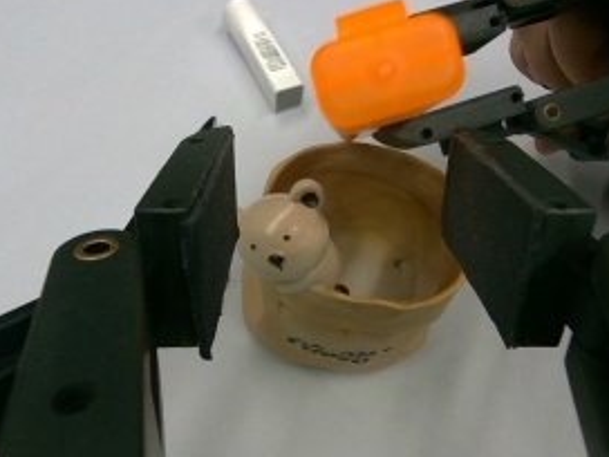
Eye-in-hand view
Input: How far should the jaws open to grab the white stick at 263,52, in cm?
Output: around 2.3 centimeters
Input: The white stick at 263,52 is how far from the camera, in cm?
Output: around 30.3 centimeters
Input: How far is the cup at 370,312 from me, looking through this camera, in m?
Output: around 0.156 meters
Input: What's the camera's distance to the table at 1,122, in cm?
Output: around 28.5 centimeters
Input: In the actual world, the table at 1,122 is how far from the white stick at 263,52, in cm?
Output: around 16.1 centimeters
